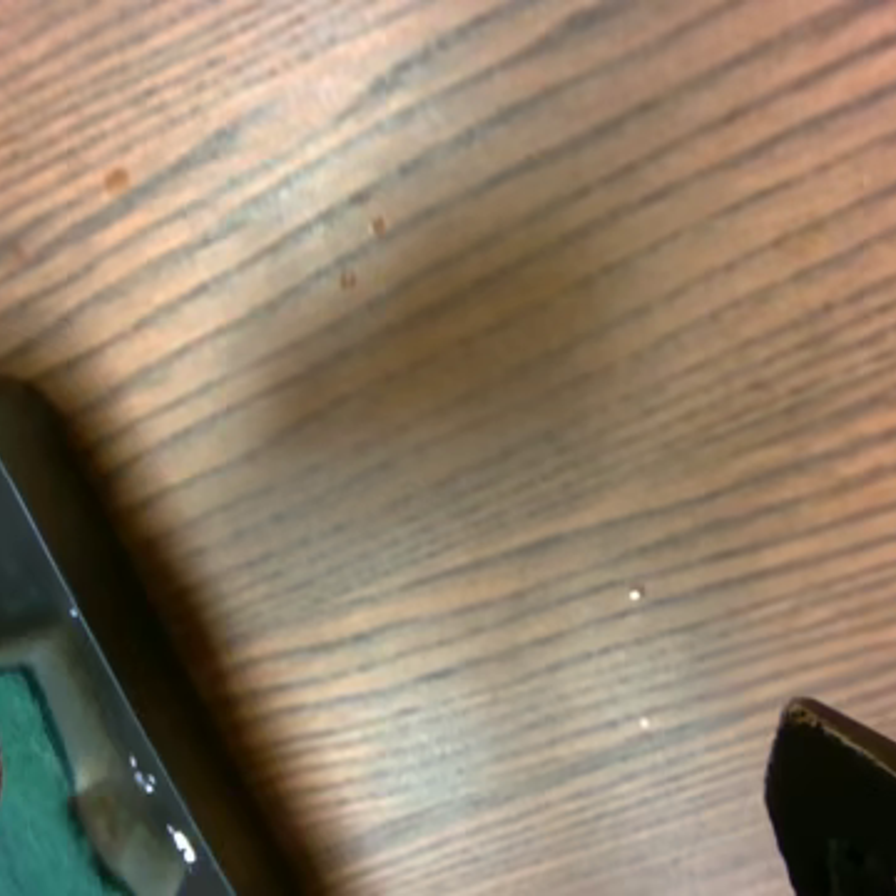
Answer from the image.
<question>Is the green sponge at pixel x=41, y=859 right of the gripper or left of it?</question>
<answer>Left, that's it.</answer>
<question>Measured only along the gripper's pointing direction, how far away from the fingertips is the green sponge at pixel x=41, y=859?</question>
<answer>Approximately 73 mm.</answer>
